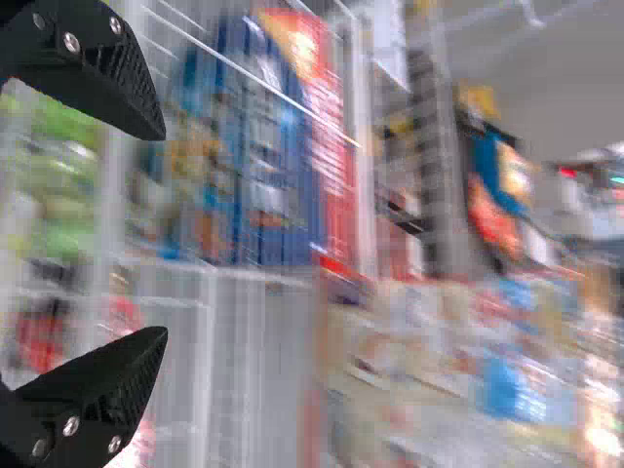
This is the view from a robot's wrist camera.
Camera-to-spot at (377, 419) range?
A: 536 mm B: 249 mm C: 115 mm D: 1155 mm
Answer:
B
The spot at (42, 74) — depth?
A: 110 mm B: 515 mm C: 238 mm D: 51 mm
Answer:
A
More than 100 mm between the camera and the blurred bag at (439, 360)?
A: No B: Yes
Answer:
B
